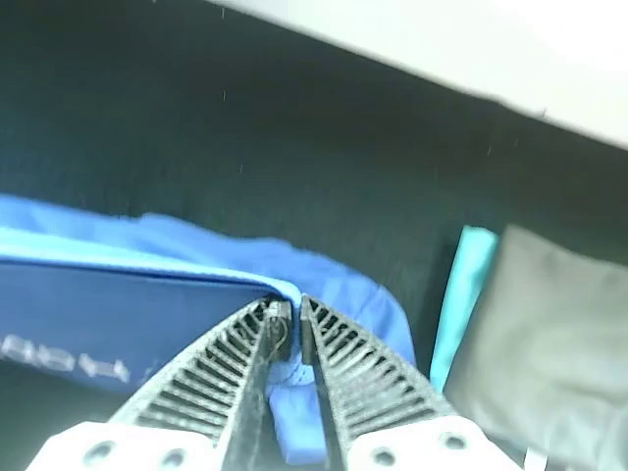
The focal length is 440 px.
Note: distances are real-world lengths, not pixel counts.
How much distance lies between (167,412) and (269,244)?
26.6cm

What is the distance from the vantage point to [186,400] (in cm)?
8.9

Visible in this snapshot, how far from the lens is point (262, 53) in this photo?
43.5 centimetres

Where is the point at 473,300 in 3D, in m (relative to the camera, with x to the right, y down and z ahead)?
(0.119, 0.052, 0.326)

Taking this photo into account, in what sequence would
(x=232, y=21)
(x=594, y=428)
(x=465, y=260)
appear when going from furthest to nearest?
(x=232, y=21) > (x=465, y=260) > (x=594, y=428)

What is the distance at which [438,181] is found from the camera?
0.405 metres

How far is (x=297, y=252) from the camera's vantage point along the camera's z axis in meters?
0.352

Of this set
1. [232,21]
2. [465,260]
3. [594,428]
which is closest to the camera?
[594,428]

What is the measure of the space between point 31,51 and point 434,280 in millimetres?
406

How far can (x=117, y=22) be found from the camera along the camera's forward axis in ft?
1.395

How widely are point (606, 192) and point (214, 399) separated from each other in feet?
1.498

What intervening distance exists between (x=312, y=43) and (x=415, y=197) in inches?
7.48

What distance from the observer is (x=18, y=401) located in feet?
0.962

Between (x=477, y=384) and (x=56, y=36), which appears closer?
(x=477, y=384)

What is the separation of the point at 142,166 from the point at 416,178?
237 millimetres

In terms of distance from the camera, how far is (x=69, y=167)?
36.2 centimetres

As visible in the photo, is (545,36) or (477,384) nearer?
(477,384)

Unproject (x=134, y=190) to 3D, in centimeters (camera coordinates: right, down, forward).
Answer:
(-14.2, -3.2, 36.2)

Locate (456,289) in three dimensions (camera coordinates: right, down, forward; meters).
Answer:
(0.110, 0.045, 0.338)

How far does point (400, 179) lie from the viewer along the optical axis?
401 mm

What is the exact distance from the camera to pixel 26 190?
1.146 feet

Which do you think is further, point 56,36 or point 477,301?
point 56,36

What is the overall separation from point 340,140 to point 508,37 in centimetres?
17.1
